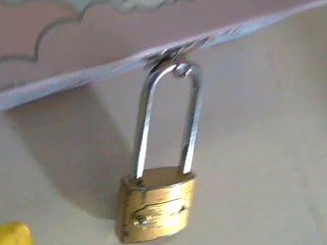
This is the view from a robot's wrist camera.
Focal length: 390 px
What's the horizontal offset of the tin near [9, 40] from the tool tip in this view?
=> left 0.034 metres
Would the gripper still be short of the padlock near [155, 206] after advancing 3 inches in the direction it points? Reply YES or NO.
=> NO
